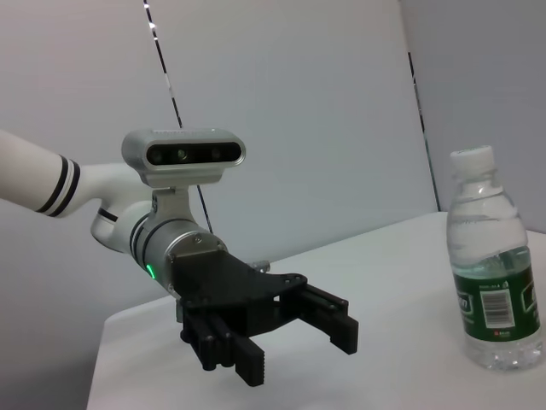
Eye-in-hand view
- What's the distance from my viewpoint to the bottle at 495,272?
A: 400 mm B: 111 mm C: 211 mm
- A
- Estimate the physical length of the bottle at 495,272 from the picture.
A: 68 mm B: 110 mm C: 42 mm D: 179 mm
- D
